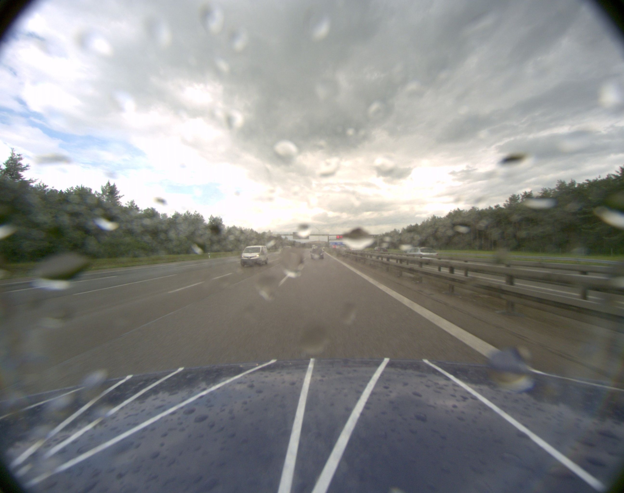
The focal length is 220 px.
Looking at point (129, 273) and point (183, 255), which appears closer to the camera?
point (129, 273)

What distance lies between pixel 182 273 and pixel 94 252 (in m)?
23.2

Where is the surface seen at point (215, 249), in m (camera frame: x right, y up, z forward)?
(-28.42, -0.28, 63.49)

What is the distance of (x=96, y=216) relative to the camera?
30.9 m

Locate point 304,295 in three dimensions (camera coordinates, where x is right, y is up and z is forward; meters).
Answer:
(-0.30, -1.61, 7.61)

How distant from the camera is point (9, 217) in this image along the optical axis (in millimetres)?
21168

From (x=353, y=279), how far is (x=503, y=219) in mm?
62598

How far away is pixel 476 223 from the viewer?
243 feet

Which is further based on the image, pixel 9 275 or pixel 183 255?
pixel 183 255

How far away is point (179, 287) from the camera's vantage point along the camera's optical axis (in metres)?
9.84

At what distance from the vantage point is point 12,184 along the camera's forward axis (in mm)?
21406

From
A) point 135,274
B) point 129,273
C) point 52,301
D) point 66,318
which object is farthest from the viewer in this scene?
point 129,273

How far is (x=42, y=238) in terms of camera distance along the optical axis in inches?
894

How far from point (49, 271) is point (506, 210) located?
8049 centimetres

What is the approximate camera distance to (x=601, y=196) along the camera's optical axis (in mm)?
39820

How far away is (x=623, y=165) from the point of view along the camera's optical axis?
113 ft

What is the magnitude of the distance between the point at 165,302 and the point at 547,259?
4920cm

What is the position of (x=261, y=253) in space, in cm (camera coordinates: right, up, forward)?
(-455, -36, 1923)

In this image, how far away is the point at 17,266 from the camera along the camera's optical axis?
62.5ft

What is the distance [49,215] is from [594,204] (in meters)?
83.4

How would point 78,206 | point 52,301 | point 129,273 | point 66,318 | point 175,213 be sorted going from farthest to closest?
1. point 175,213
2. point 78,206
3. point 129,273
4. point 52,301
5. point 66,318

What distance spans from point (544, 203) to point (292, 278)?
57.9 m

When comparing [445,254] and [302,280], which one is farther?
[445,254]
